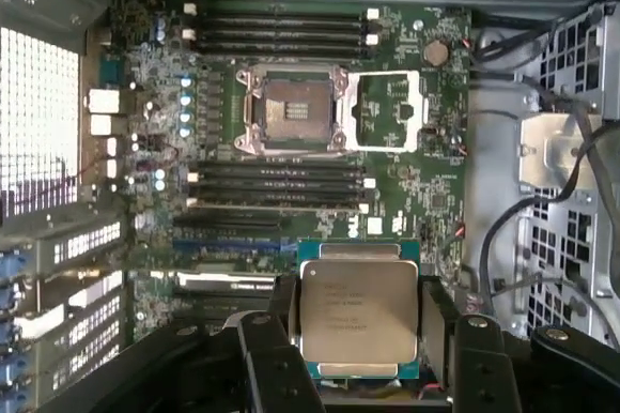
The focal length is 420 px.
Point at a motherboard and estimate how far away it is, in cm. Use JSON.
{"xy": [290, 123], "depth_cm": 35.5}
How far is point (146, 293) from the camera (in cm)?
36.3
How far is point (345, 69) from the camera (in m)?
0.35
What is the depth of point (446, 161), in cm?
35.9
